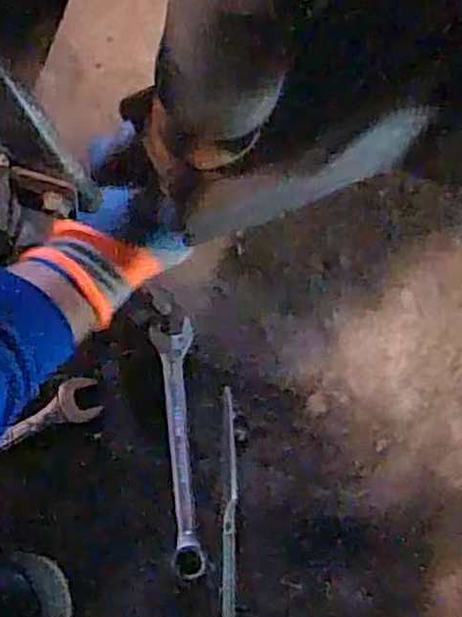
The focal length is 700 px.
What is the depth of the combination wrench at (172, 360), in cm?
64.3
